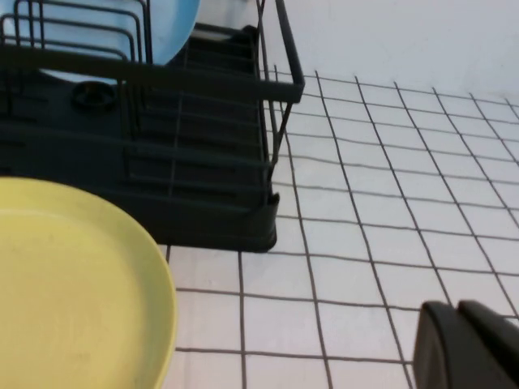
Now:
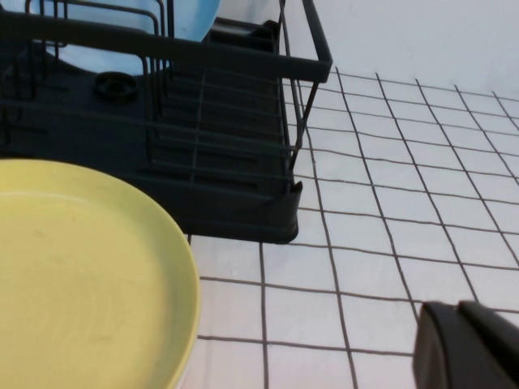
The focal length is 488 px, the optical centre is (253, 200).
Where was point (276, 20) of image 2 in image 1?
[255, 26]
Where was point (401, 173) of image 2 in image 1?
[378, 179]
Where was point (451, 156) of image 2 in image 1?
[427, 160]
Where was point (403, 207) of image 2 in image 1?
[380, 212]
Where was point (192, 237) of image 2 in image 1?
[171, 247]
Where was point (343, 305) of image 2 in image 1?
[320, 313]
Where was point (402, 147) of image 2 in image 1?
[380, 152]
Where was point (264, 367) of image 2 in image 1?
[242, 378]
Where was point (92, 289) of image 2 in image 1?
[70, 306]
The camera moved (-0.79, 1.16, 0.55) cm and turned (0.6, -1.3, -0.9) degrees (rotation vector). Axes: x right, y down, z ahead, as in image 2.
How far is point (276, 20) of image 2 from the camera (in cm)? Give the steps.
Same point in image 1: (255, 26)
Lens distortion: small
Without the rotation = (255, 26) rotated by (-0.6, 1.3, 0.9) degrees = (269, 32)
Disparity in y = 32 − 20 = 12 px
Pixels from centre = 32 − 200 = -168 px
Depth = (focal length × move down − pixels from centre × move ahead) ÷ disparity = (488 × 1.16 − (-168) × 0.55) ÷ 12 = (566.08 − (-92.4)) ÷ 12 = 658.48 ÷ 12 = 54.9 cm
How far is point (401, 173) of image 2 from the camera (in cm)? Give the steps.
Same point in image 1: (378, 179)
Lens distortion: small
Without the rotation = (378, 179) rotated by (-0.6, 1.3, 0.9) degrees = (390, 186)
Disparity in y = 186 − 173 = 13 px
Pixels from centre = 186 − 200 = -14 px
Depth = (focal length × move down − pixels from centre × move ahead) ÷ disparity = (488 × 1.16 − (-14) × 0.55) ÷ 13 = (566.08 − (-7.7)) ÷ 13 = 573.78 ÷ 13 = 44.1 cm
